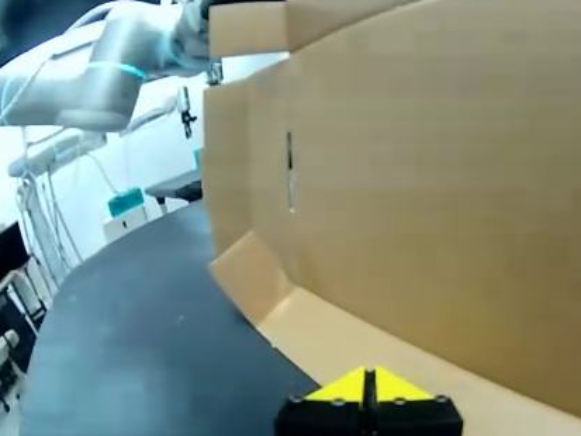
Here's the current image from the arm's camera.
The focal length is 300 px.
**How far is the point at (189, 135) from me, looking through this camera? Roughly is fine.**
~2.03 m

**Camera distance of the point at (393, 49)? Roughly is fine.**
~0.09 m

**distance camera the point at (151, 369)
Roughly is fine.**
~0.15 m

**How far off is the point at (151, 369) from the point at (189, 135)? Roughly is fine.**
~2.12 m

**What distance separates the point at (217, 96) from the camera? Roughly is fine.**
~0.20 m

**please estimate depth for the point at (170, 253)
Roughly is fine.**
~0.35 m

**I'd like the distance from the camera to the point at (192, 270). Roughly is fine.**
~0.28 m

